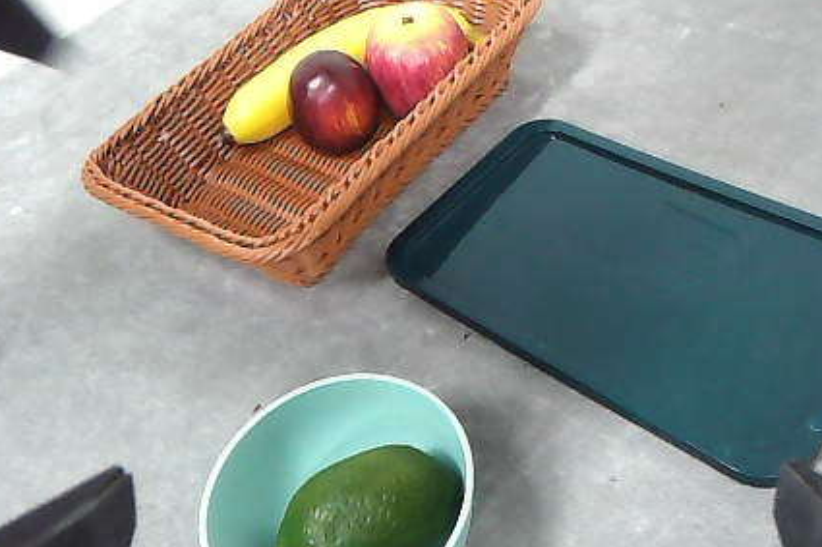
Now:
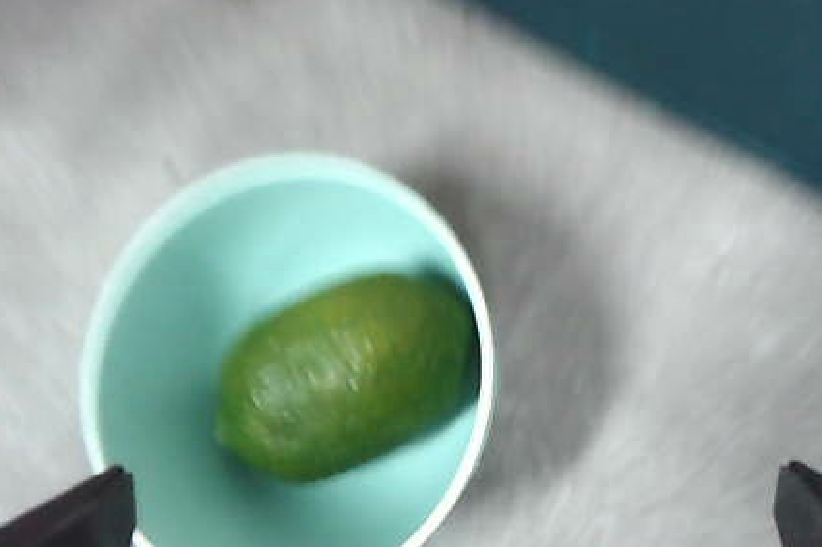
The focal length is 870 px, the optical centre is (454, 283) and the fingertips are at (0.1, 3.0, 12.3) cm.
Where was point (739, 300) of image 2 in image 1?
[626, 500]
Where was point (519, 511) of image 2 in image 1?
out of view
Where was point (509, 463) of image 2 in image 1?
out of view
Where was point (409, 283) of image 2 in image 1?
[421, 452]
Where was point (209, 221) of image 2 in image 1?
[296, 406]
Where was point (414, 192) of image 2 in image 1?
[432, 393]
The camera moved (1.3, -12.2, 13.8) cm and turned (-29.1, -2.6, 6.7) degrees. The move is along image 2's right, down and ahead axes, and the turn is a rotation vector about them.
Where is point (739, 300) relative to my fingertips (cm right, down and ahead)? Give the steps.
Same point in image 1: (626, 500)
Lens distortion: small
Without the rotation = (626, 500) rotated by (29.1, 2.6, -6.7) degrees = (668, 24)
Shift in y = 24 - 300 = -276 px
Pixels from centre = 24 - 283 = -259 px
Depth = (focal length × move down - pixels from centre × move ahead) / shift = (870 × (-12.2) - (-259) × 13.8) / (-276) = (-10614 - (-3574.2)) / (-276) = -7039.8 / (-276) = 25.5 cm
Right of the camera = (x - centre x) × depth / focal length = (739 - 454) × 25.5 / 870 = 8.4 cm
Down from the camera = (y - centre y) × depth / focal length = (300 - 283) × 25.5 / 870 = 0.5 cm
Offset = (right, down, depth) - fingertips = (8.4, 0.5, 25.5) - (0.1, 3.0, 12.3) = (8.3, -2.5, 13.2) cm
If I closed now, would that point be between the fingertips? no
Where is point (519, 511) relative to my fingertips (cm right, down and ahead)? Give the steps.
Same point in image 1: out of view, so can't triangulate
Depth by eye ≈ 26.5 cm
Right of the camera = (x - centre x) × depth / focal length = (519 - 454) × 26.5 / 870 = 2.0 cm
Down from the camera = (y - centre y) × depth / focal length = (511 - 283) × 26.5 / 870 = 6.9 cm
Offset = (right, down, depth) - fingertips = (2.0, 6.9, 26.5) - (0.1, 3.0, 12.3) = (1.9, 3.9, 14.2) cm
If I closed now, would that point be between the fingertips? no
